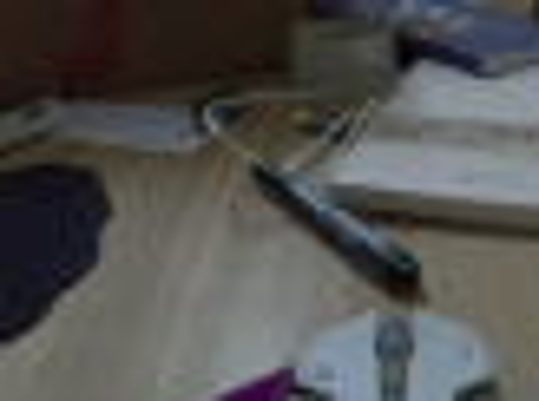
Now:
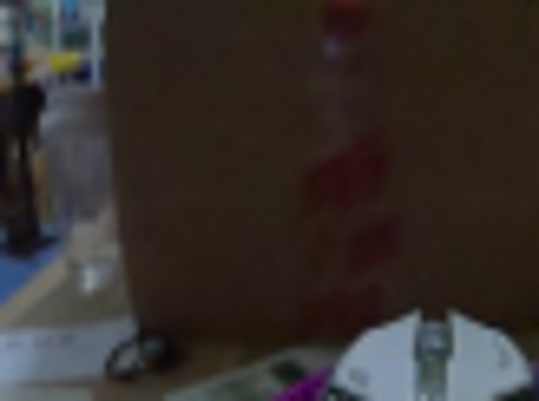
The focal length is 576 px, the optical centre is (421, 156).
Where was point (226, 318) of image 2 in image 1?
[13, 86]
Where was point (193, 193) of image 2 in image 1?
out of view
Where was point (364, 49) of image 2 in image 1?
out of view
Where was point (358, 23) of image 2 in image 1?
out of view
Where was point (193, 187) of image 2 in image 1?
out of view
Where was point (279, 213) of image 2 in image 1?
out of view
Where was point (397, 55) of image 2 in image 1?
out of view
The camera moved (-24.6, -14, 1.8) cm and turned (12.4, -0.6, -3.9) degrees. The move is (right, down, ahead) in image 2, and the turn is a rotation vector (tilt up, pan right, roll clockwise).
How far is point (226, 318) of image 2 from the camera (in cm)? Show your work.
In image 1: (13, 86)
Lens distortion: too large to triangulate
Depth by eye ≈ 48.1 cm
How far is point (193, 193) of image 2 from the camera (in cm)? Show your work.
In image 1: out of view, so can't triangulate
Depth by eye ≈ 44.8 cm
